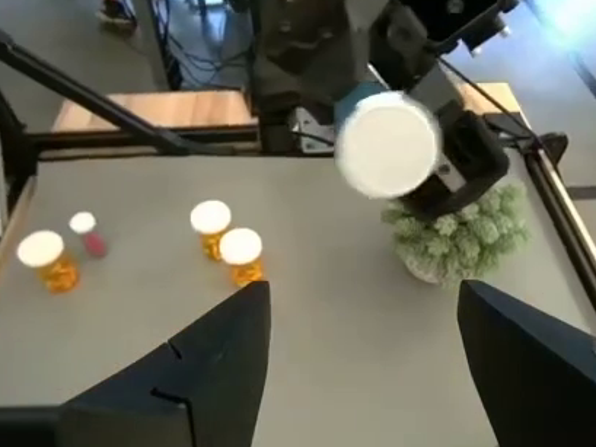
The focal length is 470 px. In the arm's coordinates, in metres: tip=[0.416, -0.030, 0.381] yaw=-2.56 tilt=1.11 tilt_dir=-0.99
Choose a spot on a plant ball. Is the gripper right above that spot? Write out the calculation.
Plant ball: at (458, 236)
Going straight down, the gripper lands: below the picture
Offset right in the picture ≈ 0.120 m
Offset up in the picture ≈ 0.256 m
Picture right, in the arm's axes = (cos(yaw), sin(yaw)) = (cos(-2.56), sin(-2.56)) = (-0.836, -0.549)
Picture up, in the arm's axes = (-sin(yaw), cos(yaw)) = (0.549, -0.836)
Move = offset right × picture right + offset up × picture up = 0.120 × (-0.836, -0.549) + 0.256 × (0.549, -0.836) = (0.040, -0.280) m
New position = tip + move = (0.416, -0.030) + (0.040, -0.280) = (0.456, -0.310) m
Length of the move = √(0.040² + (-0.280)²) = 0.283 m
Lined up (within 0.02 m)? 0.283 ≥ 0.02, so no
